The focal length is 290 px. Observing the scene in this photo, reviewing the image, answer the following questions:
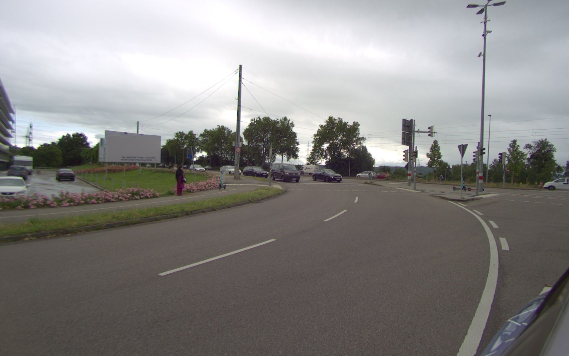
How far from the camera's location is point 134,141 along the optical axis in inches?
1905

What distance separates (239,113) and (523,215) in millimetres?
25877

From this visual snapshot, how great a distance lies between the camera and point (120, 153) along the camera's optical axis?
47.2 meters

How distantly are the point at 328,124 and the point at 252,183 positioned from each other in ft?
172

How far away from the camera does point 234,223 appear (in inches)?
349

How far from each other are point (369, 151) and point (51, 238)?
6792cm

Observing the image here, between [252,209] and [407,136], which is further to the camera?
[407,136]

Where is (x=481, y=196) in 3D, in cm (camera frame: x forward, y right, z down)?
(1777, 1210, 127)

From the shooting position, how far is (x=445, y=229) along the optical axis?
8.15 meters

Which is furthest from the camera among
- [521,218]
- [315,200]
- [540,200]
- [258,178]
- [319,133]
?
[319,133]

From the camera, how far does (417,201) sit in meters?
15.2

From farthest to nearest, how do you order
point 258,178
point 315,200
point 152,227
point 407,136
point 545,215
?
point 258,178
point 407,136
point 315,200
point 545,215
point 152,227

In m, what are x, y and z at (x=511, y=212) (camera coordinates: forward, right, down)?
(11.40, 8.94, 1.42)

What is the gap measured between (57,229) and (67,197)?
4.96m

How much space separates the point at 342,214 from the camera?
34.7 ft

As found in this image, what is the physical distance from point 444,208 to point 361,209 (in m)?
3.73

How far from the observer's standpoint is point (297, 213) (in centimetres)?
1087

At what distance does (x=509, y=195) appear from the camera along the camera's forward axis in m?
18.7

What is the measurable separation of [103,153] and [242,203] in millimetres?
41516

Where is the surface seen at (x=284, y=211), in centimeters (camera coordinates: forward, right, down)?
(1146, 15, 136)

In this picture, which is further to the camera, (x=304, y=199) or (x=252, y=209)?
(x=304, y=199)

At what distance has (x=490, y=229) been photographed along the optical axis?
8.06 meters

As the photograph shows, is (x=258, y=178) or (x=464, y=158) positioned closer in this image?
(x=464, y=158)
